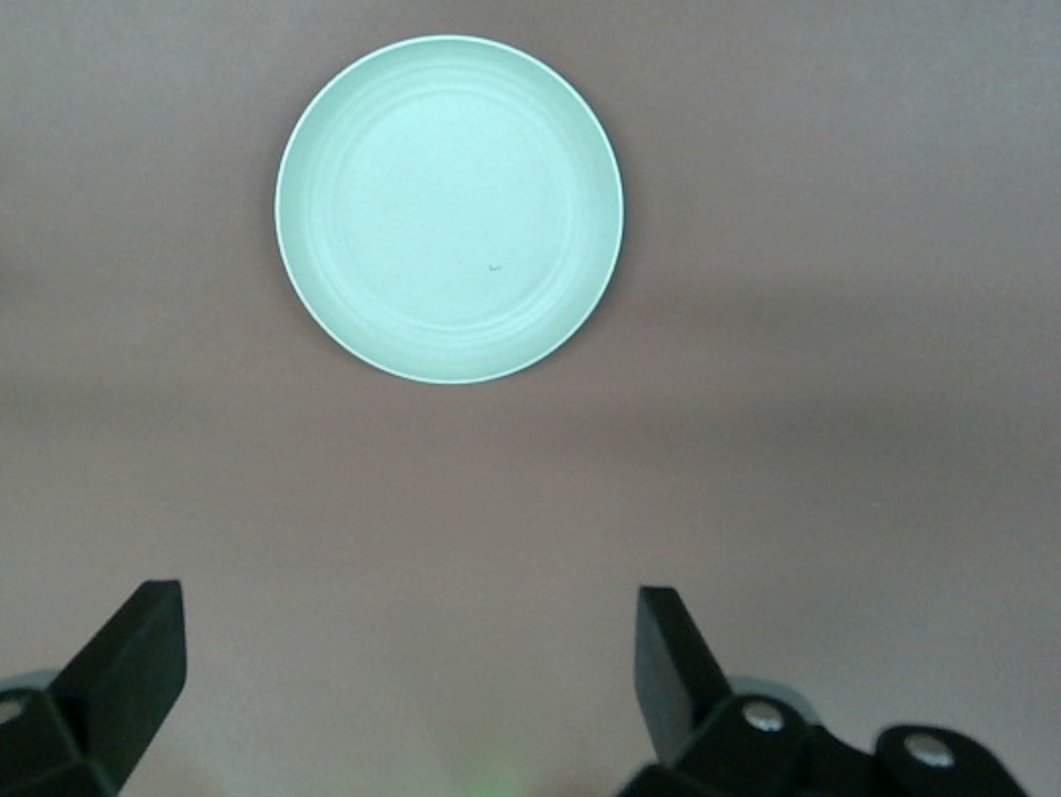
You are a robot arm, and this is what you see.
Could you tell me whether the pale green plate would fit into a gap 500 mm wide? Answer yes or no. Yes
Camera-to-pale green plate range in millimeters? Number only. 513
